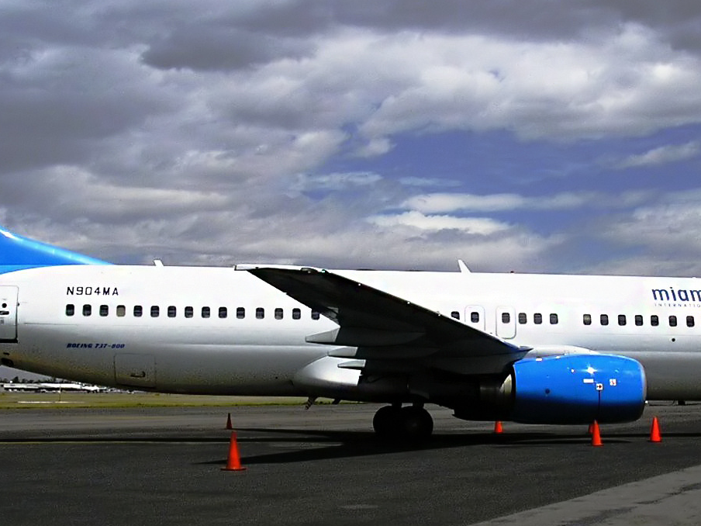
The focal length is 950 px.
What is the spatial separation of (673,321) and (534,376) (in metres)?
5.01

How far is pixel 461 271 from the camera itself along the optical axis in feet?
75.7

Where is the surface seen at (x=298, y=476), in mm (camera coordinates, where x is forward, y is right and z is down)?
(13430, -734, 3043)

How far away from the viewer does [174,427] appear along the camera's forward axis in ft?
93.8

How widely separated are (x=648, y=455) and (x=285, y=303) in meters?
8.57

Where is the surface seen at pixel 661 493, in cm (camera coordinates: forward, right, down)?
(1119, 374, 276)

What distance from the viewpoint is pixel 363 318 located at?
62.6 feet

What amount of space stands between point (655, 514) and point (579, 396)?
9.50 metres

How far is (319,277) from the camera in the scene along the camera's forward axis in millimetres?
17010

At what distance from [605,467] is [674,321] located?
27.8 ft

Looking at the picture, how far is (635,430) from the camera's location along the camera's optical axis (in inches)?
1032

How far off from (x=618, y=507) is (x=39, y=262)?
15566 millimetres

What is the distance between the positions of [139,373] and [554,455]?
9388 mm

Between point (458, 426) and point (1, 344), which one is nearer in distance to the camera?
point (1, 344)

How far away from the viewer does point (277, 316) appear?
21080mm

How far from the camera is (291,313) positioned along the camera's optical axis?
2117cm

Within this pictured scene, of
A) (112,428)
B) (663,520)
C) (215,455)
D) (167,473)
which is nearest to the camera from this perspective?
(663,520)

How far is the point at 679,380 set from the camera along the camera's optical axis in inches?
867

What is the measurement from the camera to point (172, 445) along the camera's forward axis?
19.9 metres

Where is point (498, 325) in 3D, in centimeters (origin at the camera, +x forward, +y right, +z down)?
(2151, 338, 142)

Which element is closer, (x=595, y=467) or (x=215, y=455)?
(x=595, y=467)

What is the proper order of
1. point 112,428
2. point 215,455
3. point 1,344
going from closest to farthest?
point 215,455 → point 1,344 → point 112,428

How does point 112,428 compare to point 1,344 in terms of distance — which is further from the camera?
point 112,428
